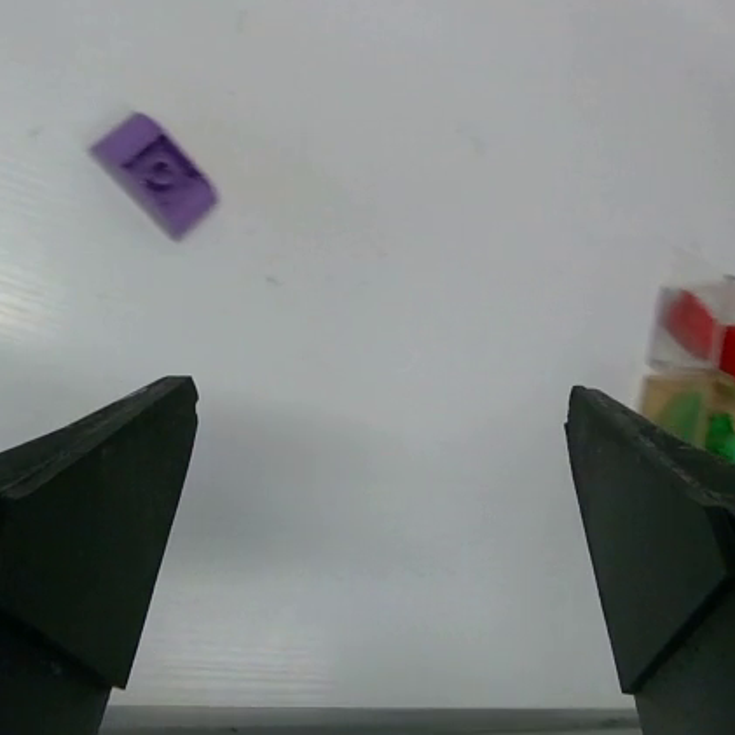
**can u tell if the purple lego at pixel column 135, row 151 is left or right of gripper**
It's left for the purple lego at pixel column 135, row 151.

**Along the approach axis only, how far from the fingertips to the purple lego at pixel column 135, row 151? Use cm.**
20.1cm or so.

